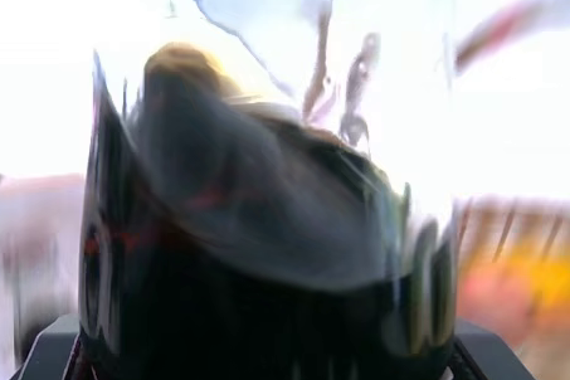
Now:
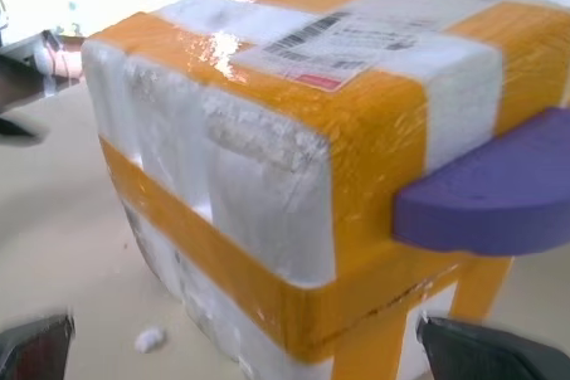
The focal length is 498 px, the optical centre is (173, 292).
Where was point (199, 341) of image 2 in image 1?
out of view
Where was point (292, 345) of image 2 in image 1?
out of view
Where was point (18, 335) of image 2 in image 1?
on the gripper
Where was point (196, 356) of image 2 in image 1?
out of view
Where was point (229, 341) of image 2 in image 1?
out of view
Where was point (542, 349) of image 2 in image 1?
on the gripper
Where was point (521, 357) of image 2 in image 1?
on the gripper
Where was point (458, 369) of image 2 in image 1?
on the gripper
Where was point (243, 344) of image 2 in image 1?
out of view
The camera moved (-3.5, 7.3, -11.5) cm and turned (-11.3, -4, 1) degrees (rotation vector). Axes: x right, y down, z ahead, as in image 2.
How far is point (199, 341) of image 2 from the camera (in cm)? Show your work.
Match in image 1: out of view, so can't triangulate
Depth: about 36.7 cm
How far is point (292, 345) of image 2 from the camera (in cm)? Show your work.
Match in image 1: out of view, so can't triangulate
Depth: about 23.3 cm
